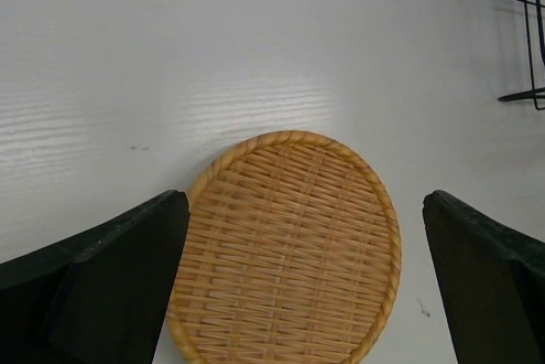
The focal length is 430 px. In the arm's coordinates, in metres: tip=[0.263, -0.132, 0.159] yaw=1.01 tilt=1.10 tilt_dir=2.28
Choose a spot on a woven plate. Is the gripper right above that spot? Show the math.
Woven plate: at (283, 296)
Where the gripper would land: (207, 199)
Error right in the picture ≈ 0.054 m
Error up in the picture ≈ -0.063 m
Picture right, in the arm's axes = (cos(yaw), sin(yaw)) = (cos(1.01), sin(1.01)) = (0.532, 0.847)
Picture up, in the arm's axes = (-sin(yaw), cos(yaw)) = (-0.847, 0.532)
Move = error right × picture right + error up × picture up = 0.054 × (0.532, 0.847) + (-0.063) × (-0.847, 0.532) = (0.082, 0.012) m
Target = tip + move = (0.263, -0.132) + (0.082, 0.012) = (0.345, -0.120) m
Distance to move = √(0.082² + 0.012²) = 0.083 m
Lined up (within 0.02 m)? 0.083 ≥ 0.02, so no
